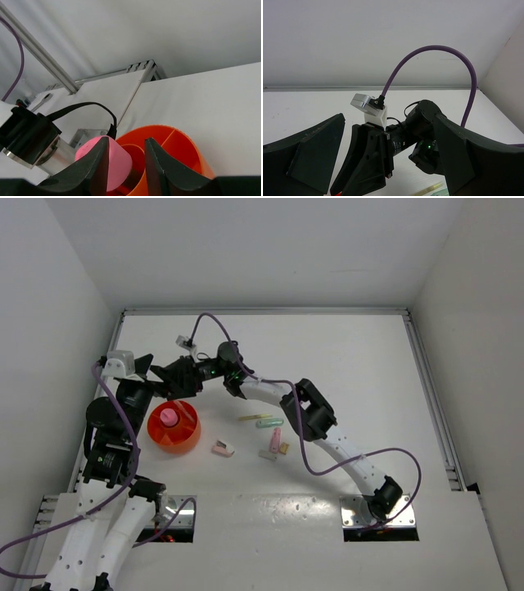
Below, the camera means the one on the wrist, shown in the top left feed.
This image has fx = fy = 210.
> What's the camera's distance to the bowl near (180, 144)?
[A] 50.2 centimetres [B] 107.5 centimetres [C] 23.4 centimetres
C
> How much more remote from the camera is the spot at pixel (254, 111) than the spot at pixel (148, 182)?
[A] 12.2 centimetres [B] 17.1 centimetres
B
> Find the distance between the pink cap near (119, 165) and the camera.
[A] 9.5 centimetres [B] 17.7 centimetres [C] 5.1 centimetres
B
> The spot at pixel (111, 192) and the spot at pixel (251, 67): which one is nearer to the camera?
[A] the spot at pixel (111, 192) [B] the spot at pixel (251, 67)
A
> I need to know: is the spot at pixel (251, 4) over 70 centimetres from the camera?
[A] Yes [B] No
B
